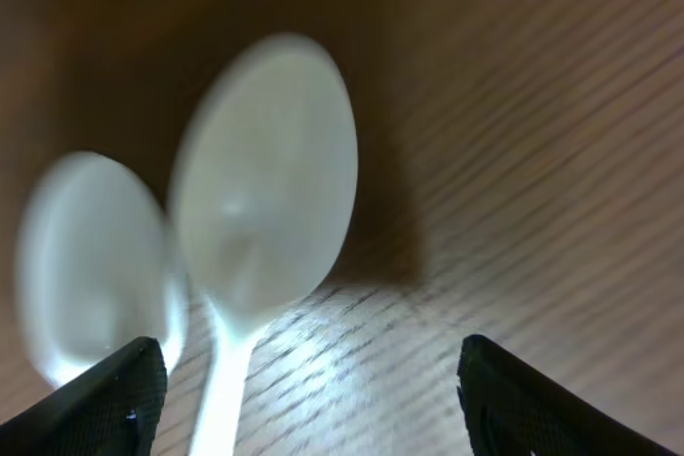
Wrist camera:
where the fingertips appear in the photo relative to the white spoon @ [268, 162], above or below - below
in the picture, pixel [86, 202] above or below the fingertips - above
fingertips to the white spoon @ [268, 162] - left by 9 mm, up by 37 mm, forward by 33 mm
